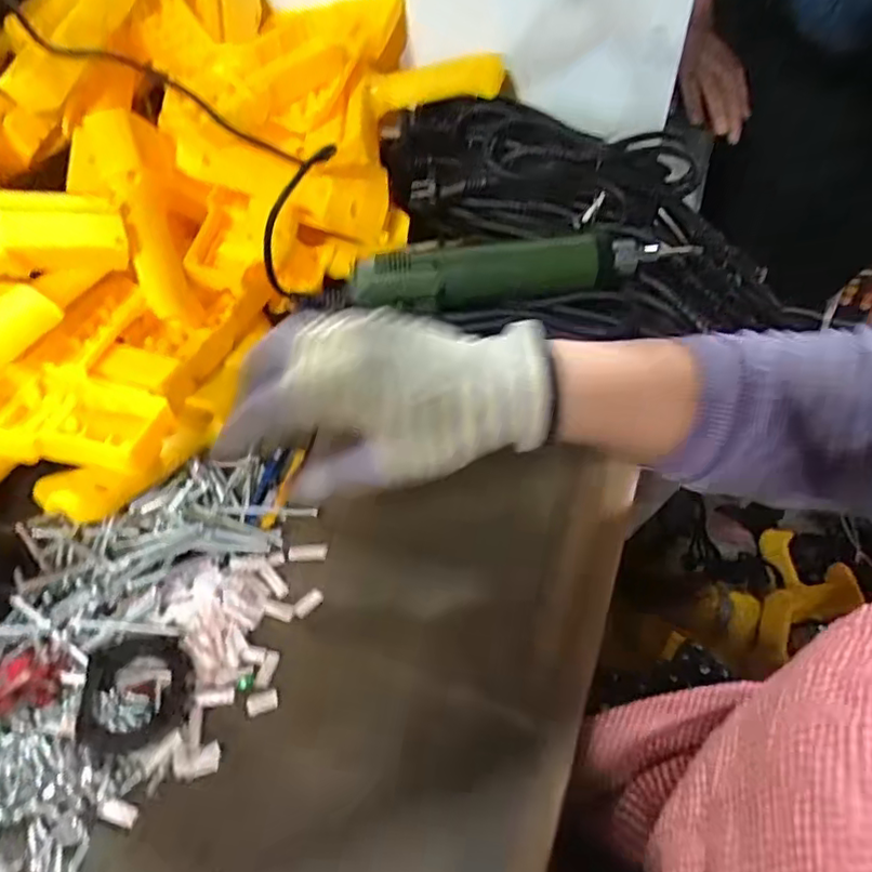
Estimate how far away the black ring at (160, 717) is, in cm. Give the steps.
Edge pixels: (134, 636), (134, 751)
True size across the view ≈ 6.0 cm
Size in the image = 751 − 636 = 115 px
Focal length ≈ 650 px
Depth = focal length × true size / size in the image = 650 × 6.0 / 115 = 33.9 cm
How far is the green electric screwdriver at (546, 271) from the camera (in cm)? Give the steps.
Edge pixels: (348, 280), (699, 253)
True size across the view ≈ 25.6 cm
Size in the image = √((699 − 348)² + (280 − 253)²) = 352 px
Depth = focal length × true size / size in the image = 650 × 25.6 / 352 = 47.3 cm
